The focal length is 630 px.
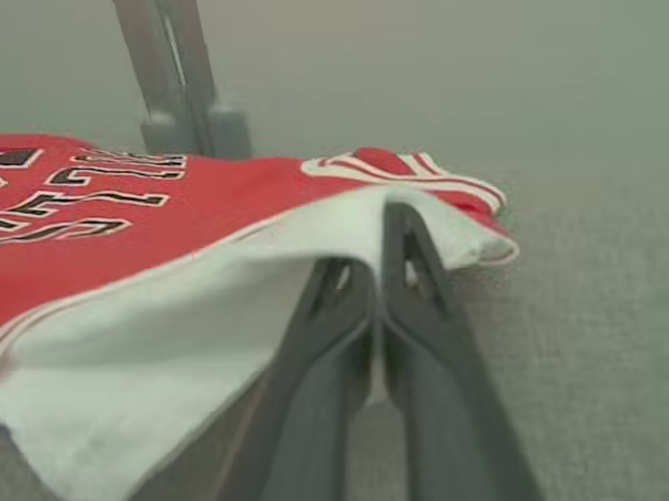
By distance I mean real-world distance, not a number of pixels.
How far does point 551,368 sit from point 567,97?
429mm

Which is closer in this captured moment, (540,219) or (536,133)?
(540,219)

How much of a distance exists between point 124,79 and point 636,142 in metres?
0.50

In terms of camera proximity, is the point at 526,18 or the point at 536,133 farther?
the point at 536,133

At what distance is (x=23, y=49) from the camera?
0.59 meters

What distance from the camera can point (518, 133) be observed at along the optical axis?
60.5cm

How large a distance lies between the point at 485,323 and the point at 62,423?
14.0cm

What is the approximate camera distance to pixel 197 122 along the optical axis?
24.81 inches

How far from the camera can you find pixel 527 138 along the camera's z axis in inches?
23.92

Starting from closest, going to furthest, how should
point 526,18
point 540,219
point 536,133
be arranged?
point 540,219 → point 526,18 → point 536,133

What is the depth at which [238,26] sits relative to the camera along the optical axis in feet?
1.85

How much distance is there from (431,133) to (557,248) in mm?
370

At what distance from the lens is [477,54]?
555 millimetres

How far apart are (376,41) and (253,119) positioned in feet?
0.50

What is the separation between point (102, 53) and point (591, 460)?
55.2 centimetres

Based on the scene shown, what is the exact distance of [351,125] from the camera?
2.045 ft

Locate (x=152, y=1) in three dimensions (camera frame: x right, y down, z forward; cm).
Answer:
(-16.4, -22.4, 55.2)

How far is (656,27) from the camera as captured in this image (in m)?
0.52

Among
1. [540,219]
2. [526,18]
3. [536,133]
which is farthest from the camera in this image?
[536,133]

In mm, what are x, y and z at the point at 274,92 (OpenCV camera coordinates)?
(-59, -154, 607)

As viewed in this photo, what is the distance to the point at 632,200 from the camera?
295 millimetres

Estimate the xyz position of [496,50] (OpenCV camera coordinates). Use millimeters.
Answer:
(147, -181, 551)
